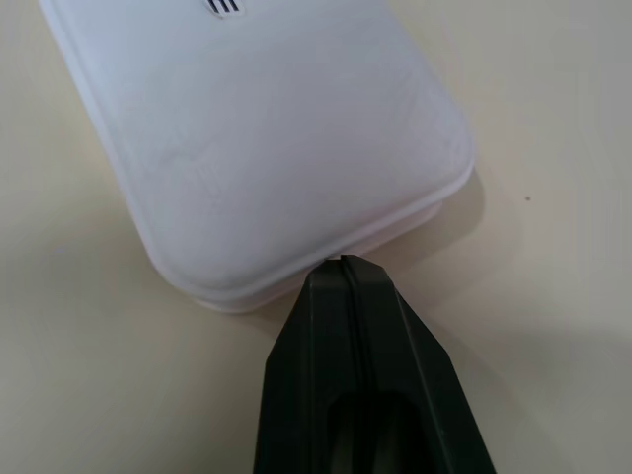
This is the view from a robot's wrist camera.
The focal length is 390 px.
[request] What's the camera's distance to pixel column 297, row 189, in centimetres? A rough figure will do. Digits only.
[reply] 9
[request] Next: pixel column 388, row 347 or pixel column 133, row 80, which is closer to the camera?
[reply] pixel column 388, row 347
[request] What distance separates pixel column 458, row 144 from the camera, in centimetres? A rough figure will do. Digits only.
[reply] 10
